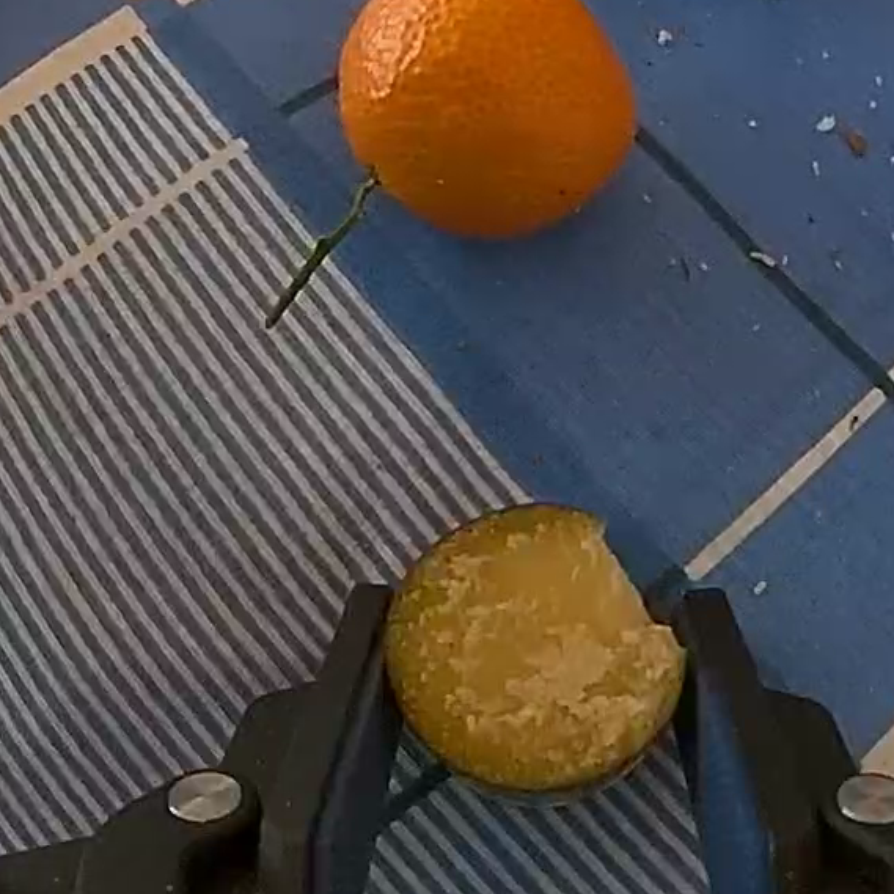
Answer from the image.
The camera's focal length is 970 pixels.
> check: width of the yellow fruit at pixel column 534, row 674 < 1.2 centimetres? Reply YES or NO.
NO
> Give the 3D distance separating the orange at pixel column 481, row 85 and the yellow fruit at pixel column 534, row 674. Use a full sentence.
The vector from the orange at pixel column 481, row 85 to the yellow fruit at pixel column 534, row 674 has a length of 7.1 centimetres.
